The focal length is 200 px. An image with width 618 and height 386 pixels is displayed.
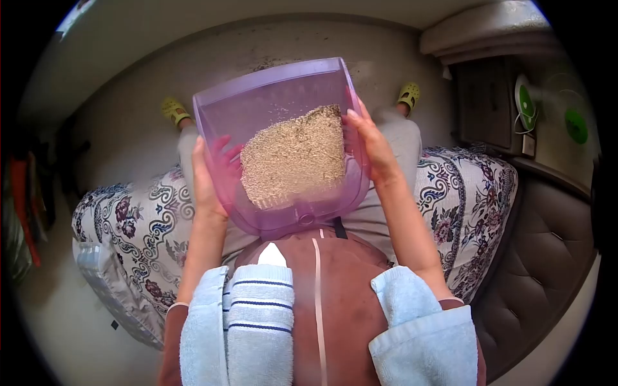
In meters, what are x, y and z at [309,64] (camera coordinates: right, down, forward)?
(0.009, -0.231, 0.269)

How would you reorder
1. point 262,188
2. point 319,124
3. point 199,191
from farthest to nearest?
point 262,188 > point 319,124 > point 199,191

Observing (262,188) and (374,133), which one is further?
(262,188)

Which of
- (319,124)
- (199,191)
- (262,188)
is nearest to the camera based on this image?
(199,191)

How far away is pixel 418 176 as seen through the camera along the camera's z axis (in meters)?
0.48

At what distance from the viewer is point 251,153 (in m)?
0.33

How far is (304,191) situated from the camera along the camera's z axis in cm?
35.1

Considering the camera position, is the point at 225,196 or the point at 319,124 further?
the point at 319,124

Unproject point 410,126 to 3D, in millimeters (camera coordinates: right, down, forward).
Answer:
(264, -194, 417)

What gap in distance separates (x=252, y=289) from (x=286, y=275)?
1.45 inches

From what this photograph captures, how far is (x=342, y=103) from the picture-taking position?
1.014 feet

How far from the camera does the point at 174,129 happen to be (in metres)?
0.64

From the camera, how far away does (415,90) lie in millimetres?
687

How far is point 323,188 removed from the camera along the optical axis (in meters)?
0.35

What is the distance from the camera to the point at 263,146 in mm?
325

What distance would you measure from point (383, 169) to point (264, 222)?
24.2cm

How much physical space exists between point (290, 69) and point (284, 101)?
5.8 cm

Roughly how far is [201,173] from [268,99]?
0.16 m

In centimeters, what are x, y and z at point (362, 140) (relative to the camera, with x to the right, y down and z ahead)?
(8.6, -9.4, 27.5)

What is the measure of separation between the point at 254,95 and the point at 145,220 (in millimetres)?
459

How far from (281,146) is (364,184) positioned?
15.1 cm

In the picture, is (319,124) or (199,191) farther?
(319,124)

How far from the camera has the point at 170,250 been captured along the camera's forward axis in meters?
0.47
